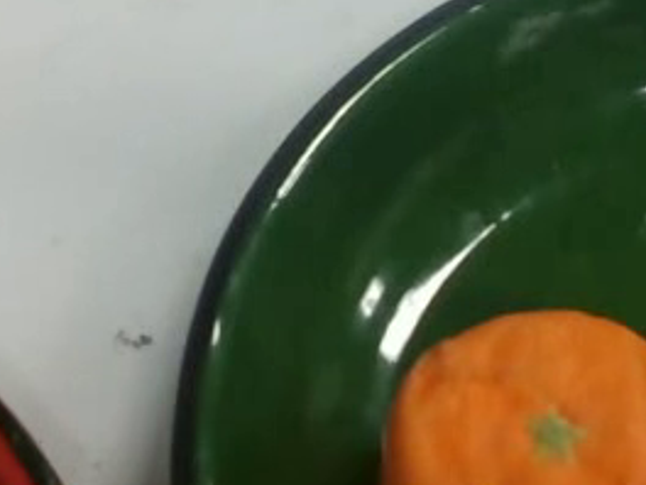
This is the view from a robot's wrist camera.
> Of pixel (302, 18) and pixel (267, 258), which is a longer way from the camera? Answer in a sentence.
The more distant is pixel (302, 18).
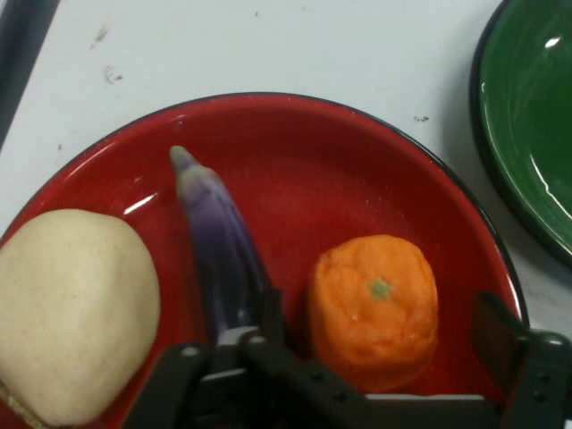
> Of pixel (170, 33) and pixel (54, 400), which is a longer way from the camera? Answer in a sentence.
The more distant is pixel (170, 33).
